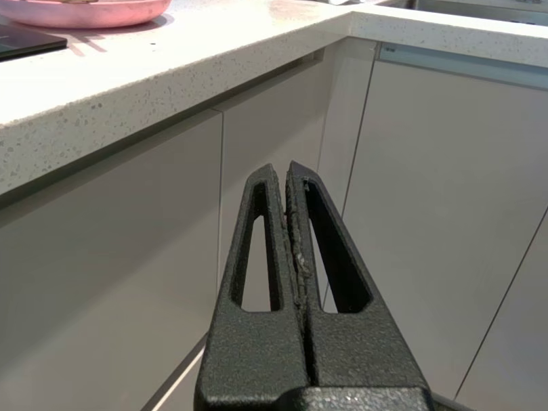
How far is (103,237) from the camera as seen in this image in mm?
360

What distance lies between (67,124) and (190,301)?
0.323 m

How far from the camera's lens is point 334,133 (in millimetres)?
814

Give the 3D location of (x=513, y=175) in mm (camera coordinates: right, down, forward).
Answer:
(377, -48, 726)

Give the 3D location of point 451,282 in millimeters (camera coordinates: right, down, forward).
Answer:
(333, 145, 861)

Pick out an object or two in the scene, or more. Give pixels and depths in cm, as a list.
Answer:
- grey cabinet doors [89, 272]: 35.8 cm

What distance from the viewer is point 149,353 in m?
0.492

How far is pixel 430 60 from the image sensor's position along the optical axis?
695 millimetres

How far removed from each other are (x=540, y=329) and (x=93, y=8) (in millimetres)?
882

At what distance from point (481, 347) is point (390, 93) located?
0.535 m

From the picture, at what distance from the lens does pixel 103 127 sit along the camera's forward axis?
300mm

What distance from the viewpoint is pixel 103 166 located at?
0.334 m

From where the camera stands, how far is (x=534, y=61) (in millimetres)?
626

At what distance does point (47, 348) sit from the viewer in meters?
0.341

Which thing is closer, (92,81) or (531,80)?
(92,81)

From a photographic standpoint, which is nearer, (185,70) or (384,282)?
(185,70)

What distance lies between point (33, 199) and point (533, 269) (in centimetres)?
79.2

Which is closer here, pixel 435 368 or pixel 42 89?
pixel 42 89
